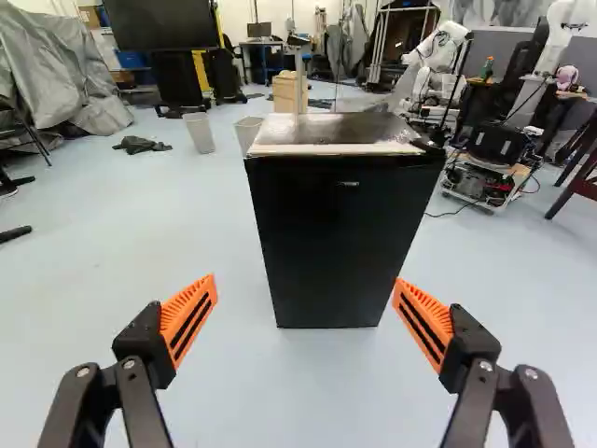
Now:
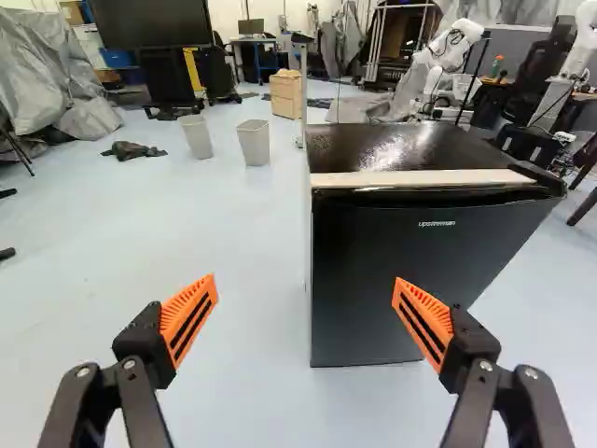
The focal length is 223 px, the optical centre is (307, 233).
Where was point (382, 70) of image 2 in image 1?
[385, 72]
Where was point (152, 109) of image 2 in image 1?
[162, 108]
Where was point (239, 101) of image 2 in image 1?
[244, 101]
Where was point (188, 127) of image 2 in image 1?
[192, 123]
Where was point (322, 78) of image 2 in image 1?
[328, 80]
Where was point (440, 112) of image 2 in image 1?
[428, 111]
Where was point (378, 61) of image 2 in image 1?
[381, 62]
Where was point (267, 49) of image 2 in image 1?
[274, 51]
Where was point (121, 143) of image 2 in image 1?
[130, 137]
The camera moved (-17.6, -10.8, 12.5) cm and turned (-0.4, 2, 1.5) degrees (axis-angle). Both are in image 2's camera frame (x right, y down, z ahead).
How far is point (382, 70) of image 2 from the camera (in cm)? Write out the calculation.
In image 1: (385, 72)
Lens distortion: small
Corrected for the turn = (385, 72) rotated by (0.4, -2, -1.5) degrees = (373, 70)
Disparity in x = 373 − 382 = -9 px, too small to triangulate
Depth by eye ≈ 495.3 cm
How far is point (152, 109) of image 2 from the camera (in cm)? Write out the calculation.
In image 1: (162, 108)
Lens distortion: small
Corrected for the turn = (162, 108) rotated by (0.4, -2, -1.5) degrees = (147, 107)
Disparity in x = 147 − 152 = -5 px, too small to triangulate
Depth by eye ≈ 413.9 cm
